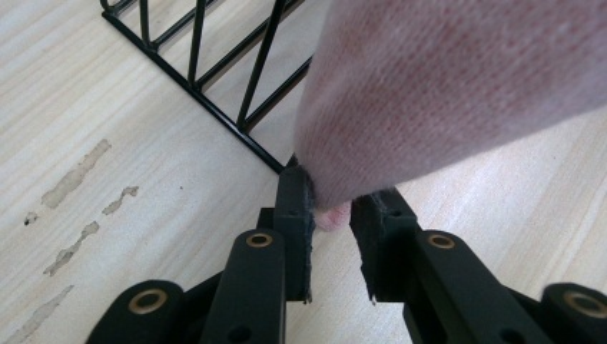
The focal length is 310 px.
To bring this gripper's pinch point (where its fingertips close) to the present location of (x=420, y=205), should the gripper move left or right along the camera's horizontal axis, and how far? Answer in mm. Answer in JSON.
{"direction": "right", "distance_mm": 49}

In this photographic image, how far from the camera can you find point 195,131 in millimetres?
156

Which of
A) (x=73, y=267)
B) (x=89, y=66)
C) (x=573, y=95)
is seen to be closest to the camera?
(x=573, y=95)

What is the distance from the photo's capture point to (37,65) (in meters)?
0.159

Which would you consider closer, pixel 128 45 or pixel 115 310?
pixel 115 310

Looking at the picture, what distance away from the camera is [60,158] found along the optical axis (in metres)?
0.149

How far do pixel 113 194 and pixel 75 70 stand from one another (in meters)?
0.070

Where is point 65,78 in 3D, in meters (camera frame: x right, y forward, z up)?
(-0.122, 0.158, 0.048)

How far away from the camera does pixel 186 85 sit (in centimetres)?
15.8

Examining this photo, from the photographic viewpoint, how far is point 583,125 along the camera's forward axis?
0.171 metres

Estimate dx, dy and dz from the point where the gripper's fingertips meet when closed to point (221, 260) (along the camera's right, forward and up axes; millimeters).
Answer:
(-48, 30, -33)

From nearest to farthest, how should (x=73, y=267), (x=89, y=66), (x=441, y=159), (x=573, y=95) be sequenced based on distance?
(x=573, y=95) < (x=441, y=159) < (x=73, y=267) < (x=89, y=66)

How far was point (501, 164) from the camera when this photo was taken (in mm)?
163

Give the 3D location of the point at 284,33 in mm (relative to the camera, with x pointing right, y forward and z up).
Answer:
(-11, 171, 77)

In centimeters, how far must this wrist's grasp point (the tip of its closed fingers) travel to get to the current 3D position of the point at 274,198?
4.5

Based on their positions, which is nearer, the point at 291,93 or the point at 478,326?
the point at 478,326

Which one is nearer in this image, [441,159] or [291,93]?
[441,159]

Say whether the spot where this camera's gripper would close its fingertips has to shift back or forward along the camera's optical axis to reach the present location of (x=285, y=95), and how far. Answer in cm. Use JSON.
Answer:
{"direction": "forward", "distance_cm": 5.0}

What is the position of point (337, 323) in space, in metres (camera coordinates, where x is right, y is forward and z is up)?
(0.015, 0.142, -0.069)

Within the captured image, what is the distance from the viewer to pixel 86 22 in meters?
0.165

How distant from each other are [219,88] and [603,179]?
20.9 centimetres

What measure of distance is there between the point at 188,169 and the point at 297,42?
0.090 m

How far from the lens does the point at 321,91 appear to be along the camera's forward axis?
0.064m

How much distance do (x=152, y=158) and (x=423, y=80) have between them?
5.37 inches

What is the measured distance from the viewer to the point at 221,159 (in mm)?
153

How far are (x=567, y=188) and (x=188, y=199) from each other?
19.5 cm

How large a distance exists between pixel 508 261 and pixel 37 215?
226 millimetres
